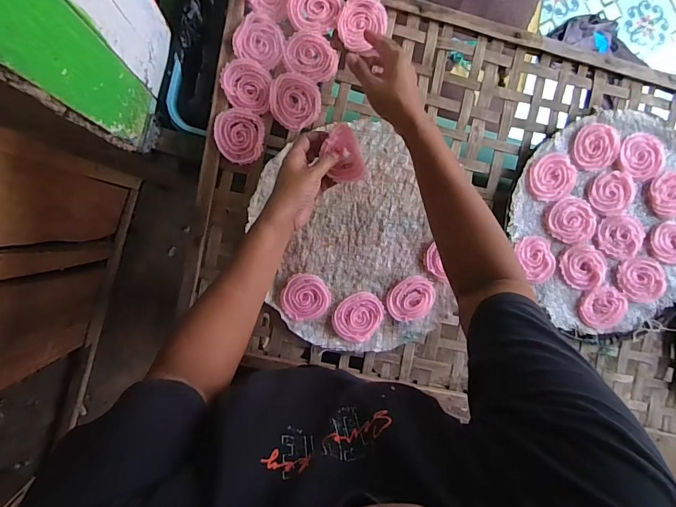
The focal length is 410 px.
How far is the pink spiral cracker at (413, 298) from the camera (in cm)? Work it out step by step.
Edges: (385, 299), (435, 299)
Physical size ~ 8.1 cm
Size in pixels = 435 - 385 = 50 px
Distance from the camera = focal length * physical size / size in pixels = 410 * 8.1 / 50 = 66.4 cm
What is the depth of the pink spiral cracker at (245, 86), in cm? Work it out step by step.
Edges: (245, 58), (245, 109)
Physical size ~ 7.6 cm
Size in pixels = 109 - 58 = 51 px
Distance from the camera = focal length * physical size / size in pixels = 410 * 7.6 / 51 = 61.1 cm
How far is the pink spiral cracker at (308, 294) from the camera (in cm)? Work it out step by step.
Edges: (279, 298), (331, 298)
Physical size ~ 8.2 cm
Size in pixels = 331 - 279 = 52 px
Distance from the camera = focal length * physical size / size in pixels = 410 * 8.2 / 52 = 64.7 cm
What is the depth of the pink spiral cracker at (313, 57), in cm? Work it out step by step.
Edges: (283, 57), (338, 57)
Physical size ~ 8.3 cm
Size in pixels = 338 - 283 = 55 px
Distance from the camera = focal length * physical size / size in pixels = 410 * 8.3 / 55 = 61.9 cm
